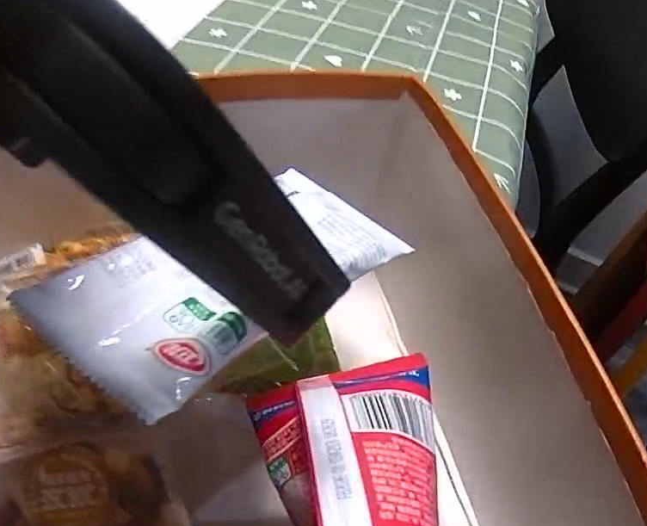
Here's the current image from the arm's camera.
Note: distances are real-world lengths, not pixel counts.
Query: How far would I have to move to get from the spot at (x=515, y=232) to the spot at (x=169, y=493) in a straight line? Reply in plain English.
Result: About 6 inches, straight-line.
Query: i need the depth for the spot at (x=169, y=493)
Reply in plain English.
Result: Its depth is about 8 inches.
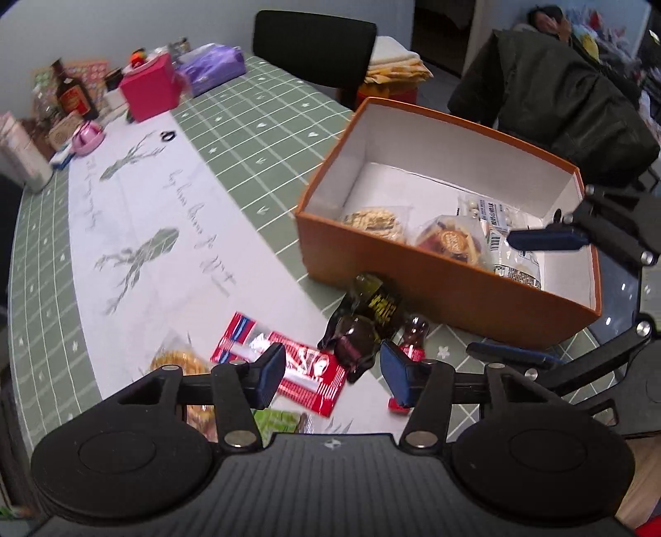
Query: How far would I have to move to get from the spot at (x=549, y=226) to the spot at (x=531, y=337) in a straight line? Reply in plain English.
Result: About 7 inches, straight-line.
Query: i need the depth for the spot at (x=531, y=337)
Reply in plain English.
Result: Its depth is about 11 inches.
